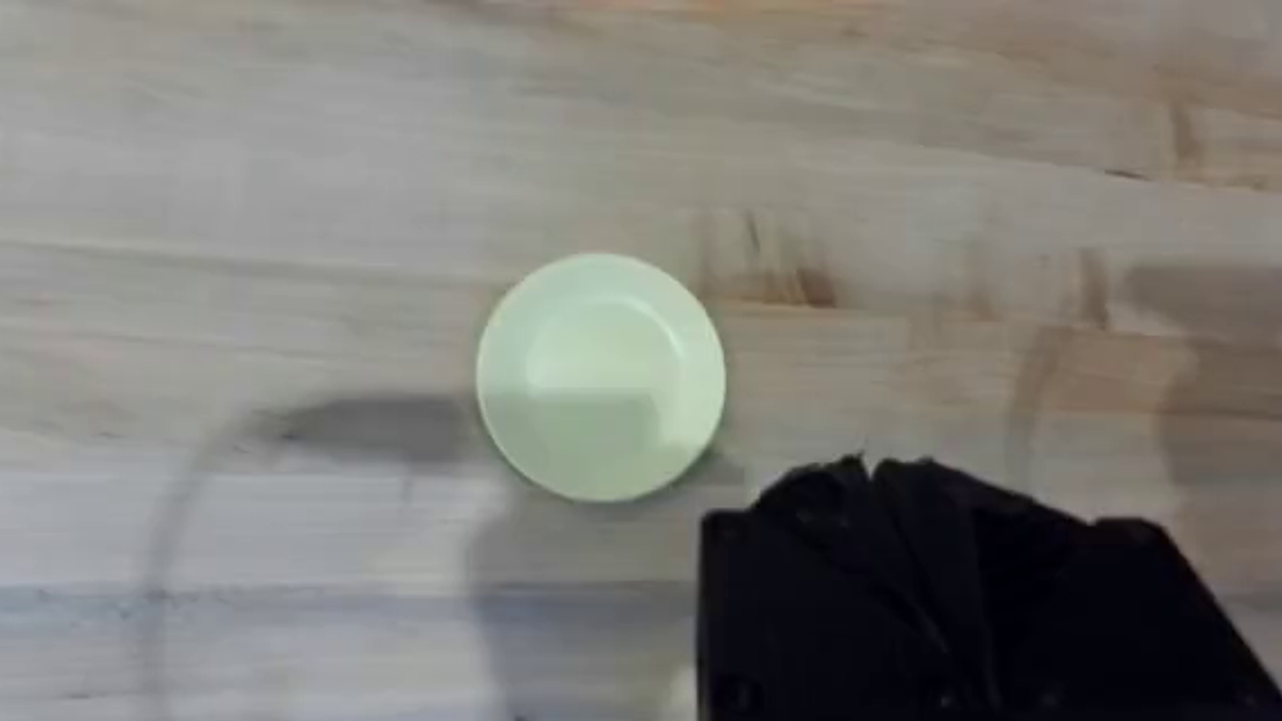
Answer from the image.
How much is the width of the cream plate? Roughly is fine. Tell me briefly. Just about 12 cm.
